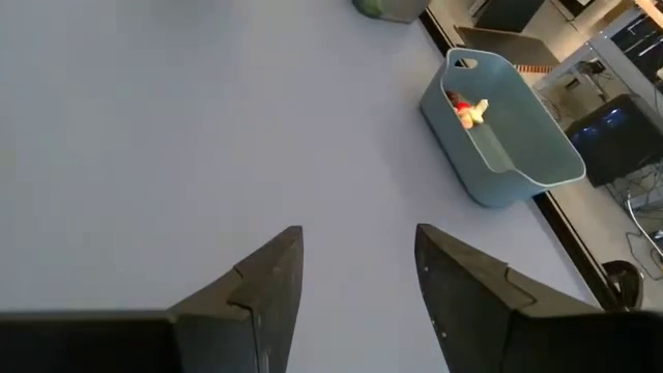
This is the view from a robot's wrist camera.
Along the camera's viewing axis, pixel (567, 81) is 359.9cm out.
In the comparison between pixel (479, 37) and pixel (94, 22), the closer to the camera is pixel (94, 22).
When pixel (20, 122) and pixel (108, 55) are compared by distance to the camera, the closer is pixel (20, 122).
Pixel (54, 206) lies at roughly 23.2cm from the camera.
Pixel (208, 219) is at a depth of 27.3cm.
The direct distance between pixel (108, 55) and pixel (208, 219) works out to 18.7cm.
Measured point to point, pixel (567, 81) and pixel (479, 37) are 117.7cm apart.
